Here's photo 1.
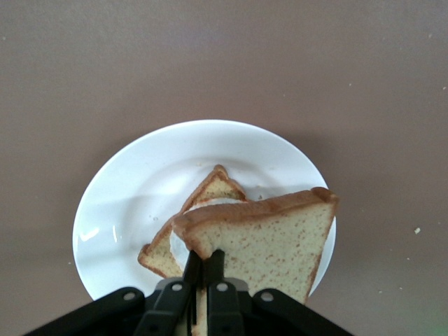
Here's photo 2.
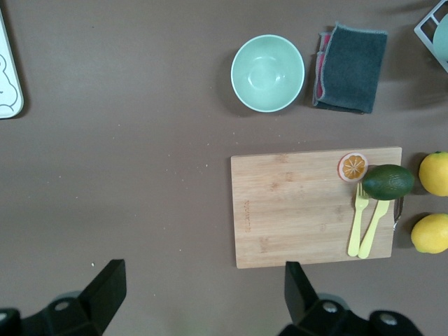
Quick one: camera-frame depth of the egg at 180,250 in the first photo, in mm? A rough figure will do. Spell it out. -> two hundred four millimetres
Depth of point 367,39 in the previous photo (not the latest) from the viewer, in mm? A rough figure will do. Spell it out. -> two hundred twenty-six millimetres
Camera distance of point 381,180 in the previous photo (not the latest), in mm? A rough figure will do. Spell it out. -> two hundred seventy-one millimetres
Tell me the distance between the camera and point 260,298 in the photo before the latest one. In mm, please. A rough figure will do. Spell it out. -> one hundred nine millimetres
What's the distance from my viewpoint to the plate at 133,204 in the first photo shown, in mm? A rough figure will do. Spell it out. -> two hundred thirty millimetres
